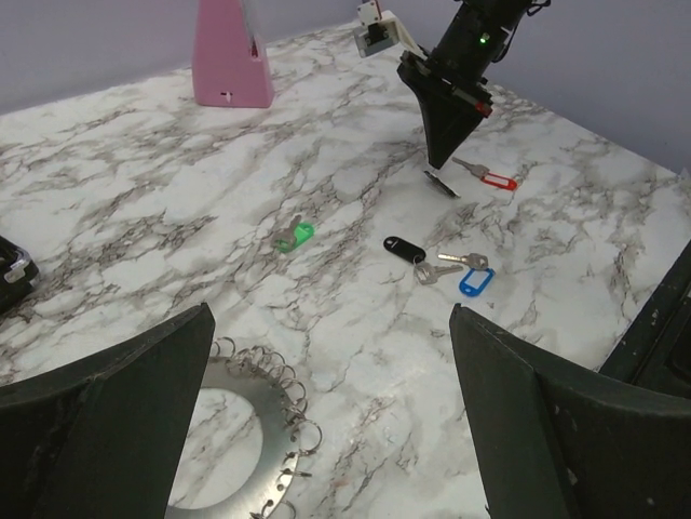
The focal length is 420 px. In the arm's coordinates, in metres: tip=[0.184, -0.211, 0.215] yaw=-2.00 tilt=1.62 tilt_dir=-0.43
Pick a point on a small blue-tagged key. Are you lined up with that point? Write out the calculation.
Small blue-tagged key: at (476, 280)
Where the gripper would land, going straight down: (314, 483)
Error right in the picture ≈ 0.156 m
Error up in the picture ≈ 0.192 m
Picture right, in the arm's axes = (cos(yaw), sin(yaw)) = (cos(-2.00), sin(-2.00)) = (-0.416, -0.909)
Picture up, in the arm's axes = (-sin(yaw), cos(yaw)) = (0.909, -0.416)
Move = error right · picture right + error up · picture up = 0.156 · (-0.416, -0.909) + 0.192 · (0.909, -0.416) = (0.110, -0.222) m
Goal = tip + move = (0.184, -0.211) + (0.110, -0.222) = (0.294, -0.433) m
Length of the move = √(0.110² + (-0.222)²) = 0.248 m
Lined up (within 0.02 m)? 0.248 ≥ 0.02, so no
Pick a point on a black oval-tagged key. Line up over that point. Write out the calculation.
Black oval-tagged key: at (396, 245)
Where the gripper would land, going straight down: (314, 483)
Error right in the picture ≈ 0.076 m
Error up in the picture ≈ 0.233 m
Picture right, in the arm's axes = (cos(yaw), sin(yaw)) = (cos(-2.00), sin(-2.00)) = (-0.416, -0.909)
Picture up, in the arm's axes = (-sin(yaw), cos(yaw)) = (0.909, -0.416)
Move = error right · picture right + error up · picture up = 0.076 · (-0.416, -0.909) + 0.233 · (0.909, -0.416) = (0.180, -0.166) m
Goal = tip + move = (0.184, -0.211) + (0.180, -0.166) = (0.364, -0.377) m
Length of the move = √(0.180² + (-0.166)²) = 0.245 m
Lined up to begin with (within 0.02 m)? 0.245 ≥ 0.02, so no
